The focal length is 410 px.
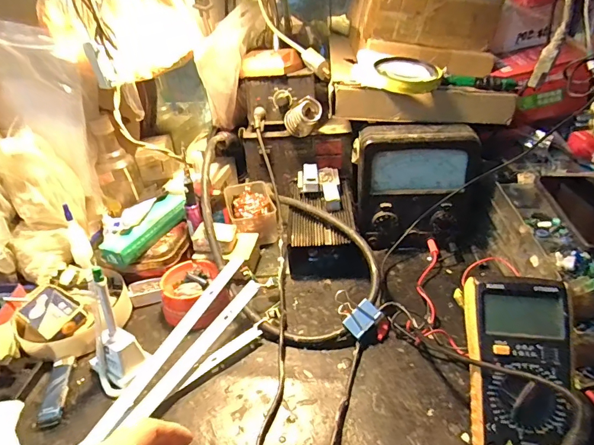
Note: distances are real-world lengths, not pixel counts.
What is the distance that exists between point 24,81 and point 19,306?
29.8 centimetres

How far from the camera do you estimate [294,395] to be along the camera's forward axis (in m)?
0.429

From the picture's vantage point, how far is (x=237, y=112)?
2.335ft

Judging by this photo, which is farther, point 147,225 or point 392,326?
point 147,225

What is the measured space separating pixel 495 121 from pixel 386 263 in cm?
25.2

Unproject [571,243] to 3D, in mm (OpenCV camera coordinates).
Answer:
(305, 23, 451)

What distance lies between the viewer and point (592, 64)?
0.477 m

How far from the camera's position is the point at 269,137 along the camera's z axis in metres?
0.699

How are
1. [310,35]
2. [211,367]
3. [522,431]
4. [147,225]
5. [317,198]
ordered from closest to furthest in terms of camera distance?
1. [522,431]
2. [211,367]
3. [147,225]
4. [317,198]
5. [310,35]

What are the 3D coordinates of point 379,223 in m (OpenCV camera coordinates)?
(0.121, 0.002, 0.597)

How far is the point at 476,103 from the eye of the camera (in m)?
0.559

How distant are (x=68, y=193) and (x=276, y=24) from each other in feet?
1.522

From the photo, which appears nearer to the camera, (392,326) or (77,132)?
(392,326)

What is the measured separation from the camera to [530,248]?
462 mm

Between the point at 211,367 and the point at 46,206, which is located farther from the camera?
the point at 46,206

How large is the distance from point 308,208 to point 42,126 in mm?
398

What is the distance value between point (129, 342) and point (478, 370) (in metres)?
0.356

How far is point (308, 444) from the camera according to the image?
0.385 meters

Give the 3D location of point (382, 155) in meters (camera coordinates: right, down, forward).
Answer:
(0.119, -0.092, 0.565)

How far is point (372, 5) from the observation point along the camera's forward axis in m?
0.591

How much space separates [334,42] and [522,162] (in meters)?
0.403

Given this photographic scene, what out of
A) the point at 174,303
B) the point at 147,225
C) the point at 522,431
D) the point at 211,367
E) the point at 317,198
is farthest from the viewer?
the point at 317,198

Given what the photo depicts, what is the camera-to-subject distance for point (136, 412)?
0.393 m
